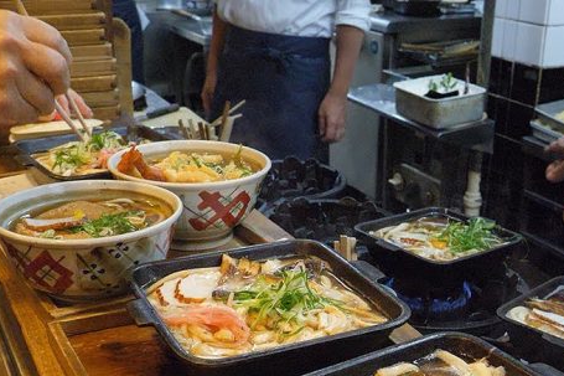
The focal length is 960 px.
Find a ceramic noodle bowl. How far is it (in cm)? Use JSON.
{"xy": [86, 253], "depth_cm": 82.9}
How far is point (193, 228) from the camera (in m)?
0.99
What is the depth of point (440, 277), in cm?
101.0
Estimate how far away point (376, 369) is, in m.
0.70
